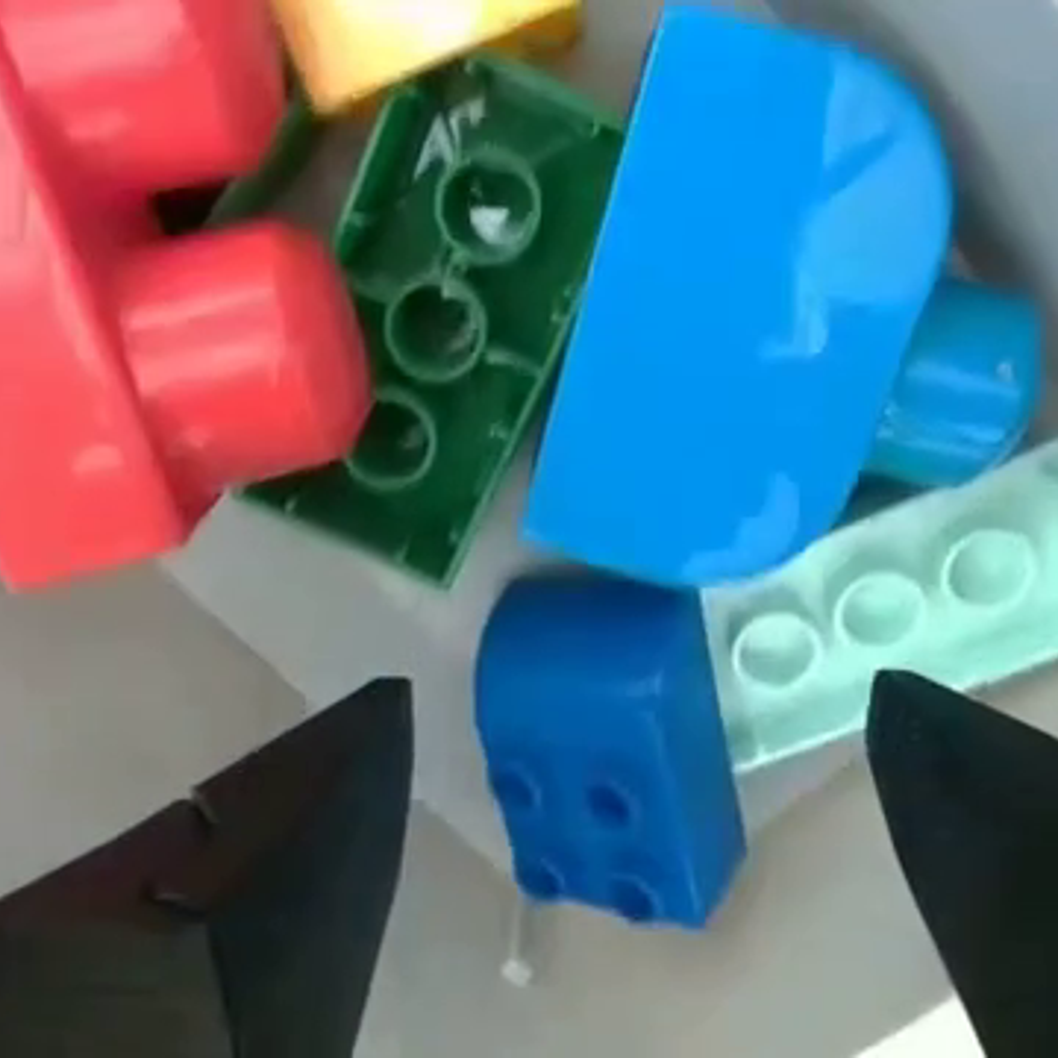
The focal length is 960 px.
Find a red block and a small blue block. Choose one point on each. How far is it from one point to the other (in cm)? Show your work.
Red block: at (42, 283), depth ~ 8.5 cm
Small blue block: at (609, 736), depth ~ 13.1 cm
Offset in the image plane ~ 7.4 cm
Depth offset = 13.1 - 8.5 = 4.6 cm
Total distance = sqrt(offset in the image plane**2 + depth offset**2) = sqrt(7.4**2 + 4.6**2) = 8.7 cm
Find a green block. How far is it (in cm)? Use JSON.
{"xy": [436, 310], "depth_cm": 11.7}
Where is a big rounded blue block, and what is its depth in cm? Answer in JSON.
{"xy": [733, 295], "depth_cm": 10.6}
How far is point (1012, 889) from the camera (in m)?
0.078
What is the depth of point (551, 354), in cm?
11.5
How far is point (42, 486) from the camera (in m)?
0.092
